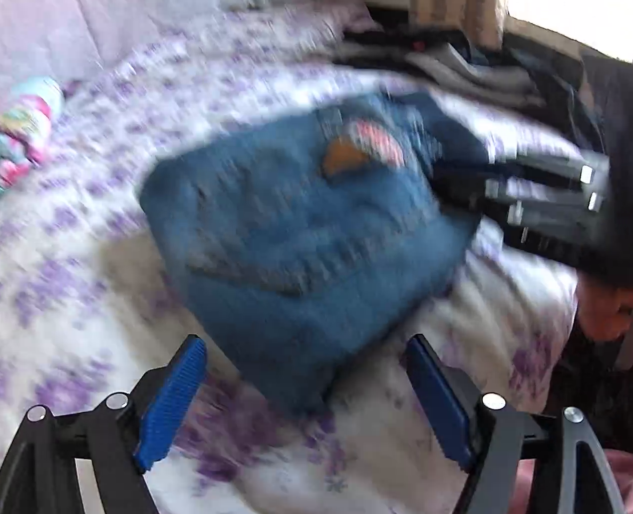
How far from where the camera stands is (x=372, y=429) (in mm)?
120

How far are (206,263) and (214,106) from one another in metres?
0.36

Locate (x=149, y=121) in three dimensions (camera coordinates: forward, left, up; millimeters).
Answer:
(391, 255, 211)

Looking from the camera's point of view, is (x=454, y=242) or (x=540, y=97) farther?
(x=540, y=97)

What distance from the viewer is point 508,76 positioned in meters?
0.40

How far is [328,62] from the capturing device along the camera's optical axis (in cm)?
60.8

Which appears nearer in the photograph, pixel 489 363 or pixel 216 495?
pixel 216 495

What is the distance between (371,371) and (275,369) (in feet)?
0.16

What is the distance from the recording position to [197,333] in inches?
5.91

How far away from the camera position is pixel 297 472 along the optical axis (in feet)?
0.34

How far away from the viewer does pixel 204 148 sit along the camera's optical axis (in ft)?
0.62

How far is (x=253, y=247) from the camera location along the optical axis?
14.6 centimetres

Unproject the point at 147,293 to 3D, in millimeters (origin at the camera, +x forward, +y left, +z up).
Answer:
(166, 103, -22)

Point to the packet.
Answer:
(1, 149)

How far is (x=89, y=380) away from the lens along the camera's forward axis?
0.12 metres

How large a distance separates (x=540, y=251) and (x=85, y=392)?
0.23 metres

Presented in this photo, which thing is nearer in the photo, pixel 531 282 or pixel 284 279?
pixel 284 279

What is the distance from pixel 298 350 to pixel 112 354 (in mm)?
102
